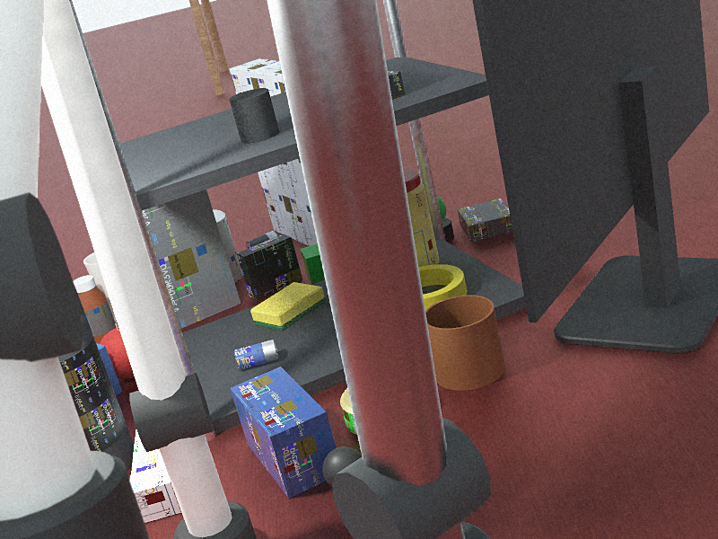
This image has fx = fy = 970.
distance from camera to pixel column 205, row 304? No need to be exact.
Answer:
1415 mm
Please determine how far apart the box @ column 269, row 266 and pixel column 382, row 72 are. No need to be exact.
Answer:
860 mm
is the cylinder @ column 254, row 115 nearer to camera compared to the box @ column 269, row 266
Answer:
Yep
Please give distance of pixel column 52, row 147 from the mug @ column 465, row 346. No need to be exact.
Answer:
2030 mm
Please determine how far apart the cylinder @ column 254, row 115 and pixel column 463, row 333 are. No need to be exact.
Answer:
333 mm
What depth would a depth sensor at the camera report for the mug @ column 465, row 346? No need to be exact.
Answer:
1057 mm
